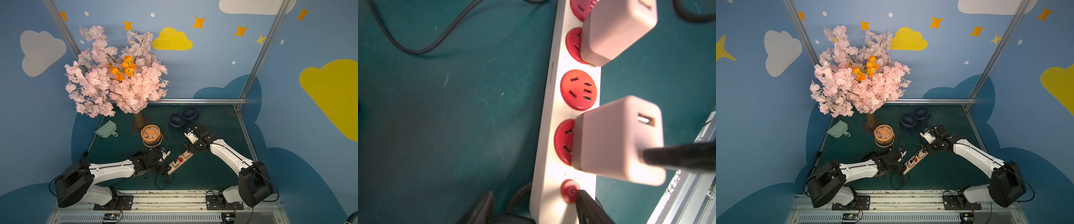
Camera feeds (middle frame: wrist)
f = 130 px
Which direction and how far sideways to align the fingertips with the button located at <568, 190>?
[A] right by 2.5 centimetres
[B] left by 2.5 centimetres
A

